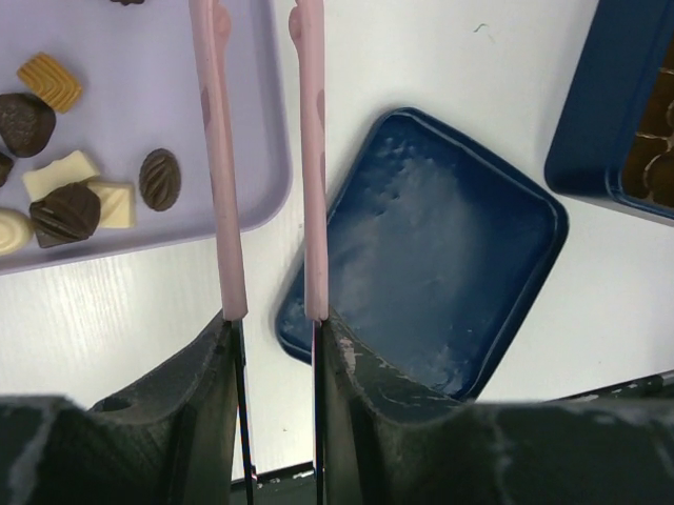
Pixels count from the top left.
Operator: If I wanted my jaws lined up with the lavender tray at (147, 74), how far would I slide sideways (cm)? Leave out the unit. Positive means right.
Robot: -7.4
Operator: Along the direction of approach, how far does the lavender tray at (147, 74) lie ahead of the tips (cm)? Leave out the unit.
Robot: 16.3
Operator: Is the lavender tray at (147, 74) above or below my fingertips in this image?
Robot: above
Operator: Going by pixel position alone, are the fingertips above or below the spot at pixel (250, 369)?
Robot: above
